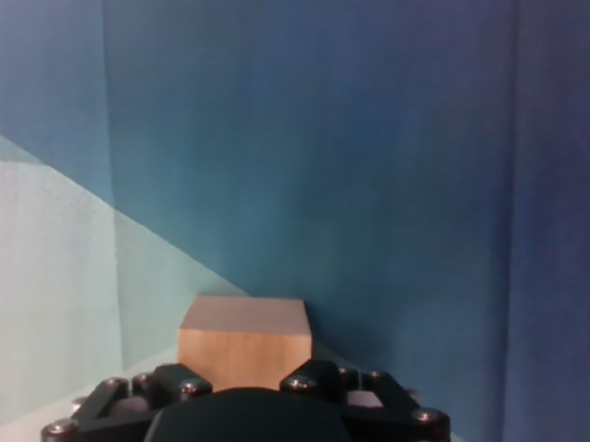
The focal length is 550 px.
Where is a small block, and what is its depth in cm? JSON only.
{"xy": [245, 341], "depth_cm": 20.8}
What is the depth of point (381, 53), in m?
0.277
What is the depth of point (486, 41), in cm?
27.5
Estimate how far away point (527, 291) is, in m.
0.288
